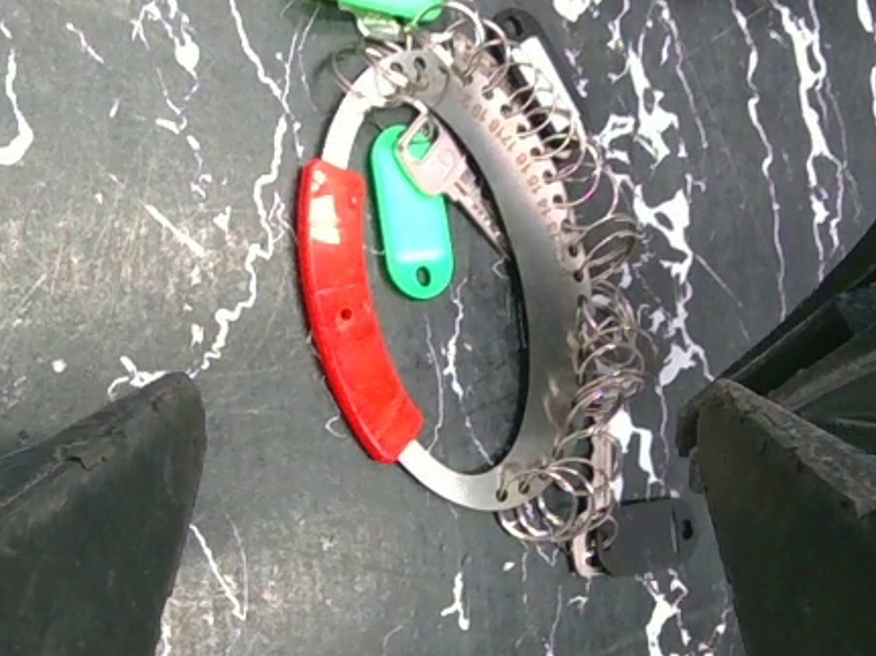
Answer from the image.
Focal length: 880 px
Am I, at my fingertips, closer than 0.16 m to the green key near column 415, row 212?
Yes.

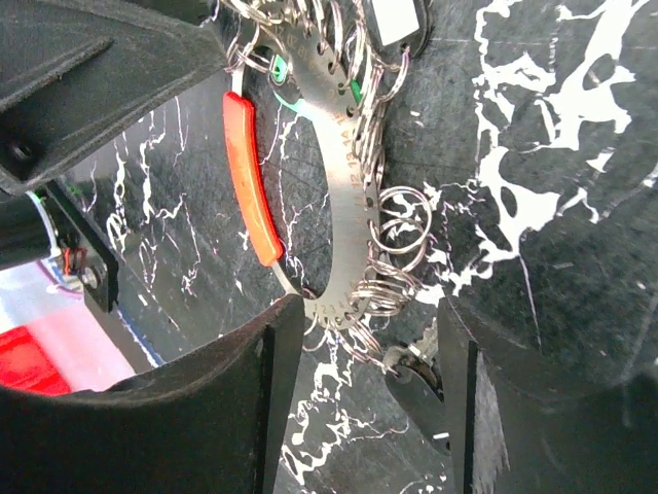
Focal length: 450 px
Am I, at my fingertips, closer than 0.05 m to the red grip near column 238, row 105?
No.

